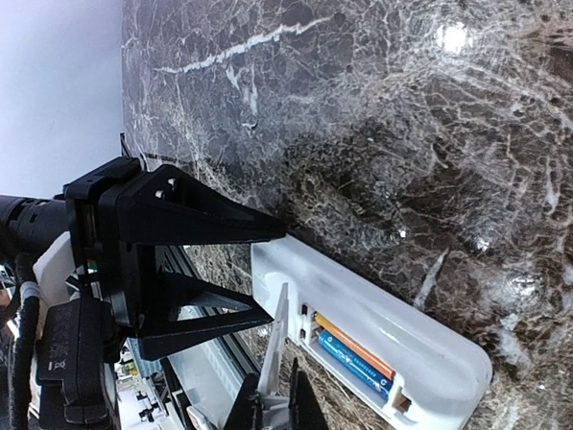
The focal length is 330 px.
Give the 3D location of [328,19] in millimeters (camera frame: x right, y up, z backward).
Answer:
(17, 77, -113)

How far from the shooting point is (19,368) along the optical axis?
0.068 m

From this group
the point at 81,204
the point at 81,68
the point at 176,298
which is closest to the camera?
the point at 81,204

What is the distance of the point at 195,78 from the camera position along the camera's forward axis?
231 millimetres

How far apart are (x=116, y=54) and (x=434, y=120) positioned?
24.48 inches

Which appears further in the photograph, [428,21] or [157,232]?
[157,232]

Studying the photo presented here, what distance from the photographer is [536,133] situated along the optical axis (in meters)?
0.066

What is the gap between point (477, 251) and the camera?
0.087 meters

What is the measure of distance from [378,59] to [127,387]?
134.03 inches

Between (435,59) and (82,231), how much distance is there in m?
0.155

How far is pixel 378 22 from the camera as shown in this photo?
0.096 m

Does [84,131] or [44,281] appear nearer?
[44,281]

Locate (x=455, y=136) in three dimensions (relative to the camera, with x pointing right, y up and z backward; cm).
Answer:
(5.0, 2.3, -8.6)

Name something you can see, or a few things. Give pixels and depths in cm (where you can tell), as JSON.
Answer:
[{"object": "orange-red battery", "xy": [352, 343], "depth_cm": 11.7}, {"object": "loose white battery cover", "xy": [279, 345]}]

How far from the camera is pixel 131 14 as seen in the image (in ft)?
1.280

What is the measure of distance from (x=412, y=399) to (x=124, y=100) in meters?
0.602

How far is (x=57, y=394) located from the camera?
7.0 cm

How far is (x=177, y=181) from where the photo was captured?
16.8 centimetres
